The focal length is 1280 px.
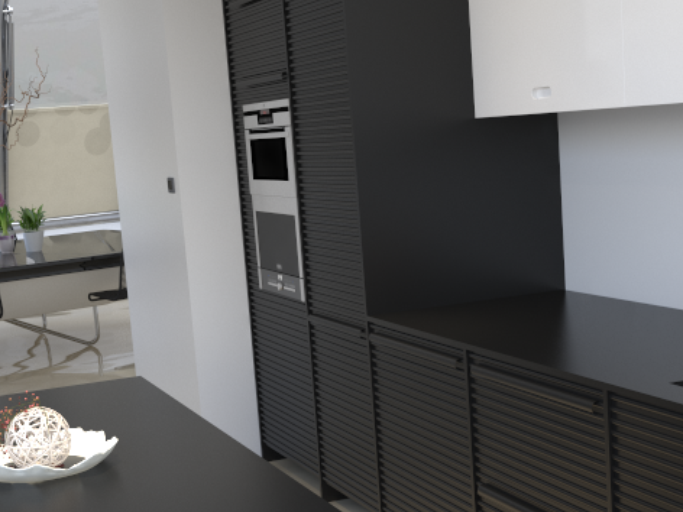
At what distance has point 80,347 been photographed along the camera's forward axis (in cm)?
980

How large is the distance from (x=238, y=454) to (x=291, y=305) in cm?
266

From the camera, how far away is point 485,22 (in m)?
4.55

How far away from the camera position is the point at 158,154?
608cm

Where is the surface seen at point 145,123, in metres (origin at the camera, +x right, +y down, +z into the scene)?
(-0.96, -0.64, 6.27)

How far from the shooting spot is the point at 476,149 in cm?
471

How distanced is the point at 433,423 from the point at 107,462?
166 cm

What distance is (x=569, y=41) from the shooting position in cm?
407

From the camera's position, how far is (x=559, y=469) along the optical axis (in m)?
3.45

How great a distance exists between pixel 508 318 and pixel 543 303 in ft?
1.11

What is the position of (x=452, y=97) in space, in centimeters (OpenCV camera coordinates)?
(39, -56, 466)

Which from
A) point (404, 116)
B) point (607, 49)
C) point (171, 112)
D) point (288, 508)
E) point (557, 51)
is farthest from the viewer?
point (171, 112)

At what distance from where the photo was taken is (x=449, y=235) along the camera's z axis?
4.69 metres

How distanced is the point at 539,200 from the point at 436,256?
1.52 feet

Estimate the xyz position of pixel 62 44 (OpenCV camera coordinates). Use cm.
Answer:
(-268, -203, 1243)

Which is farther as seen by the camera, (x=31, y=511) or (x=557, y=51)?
(x=557, y=51)

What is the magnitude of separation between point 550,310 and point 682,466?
1487 mm

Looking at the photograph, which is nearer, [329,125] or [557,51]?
[557,51]

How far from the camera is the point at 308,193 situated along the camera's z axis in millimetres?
5020

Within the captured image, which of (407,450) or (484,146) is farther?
(484,146)

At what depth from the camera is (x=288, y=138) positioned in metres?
5.13

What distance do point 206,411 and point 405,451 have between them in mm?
1673

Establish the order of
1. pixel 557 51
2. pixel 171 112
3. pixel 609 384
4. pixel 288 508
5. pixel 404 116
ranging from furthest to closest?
1. pixel 171 112
2. pixel 404 116
3. pixel 557 51
4. pixel 609 384
5. pixel 288 508
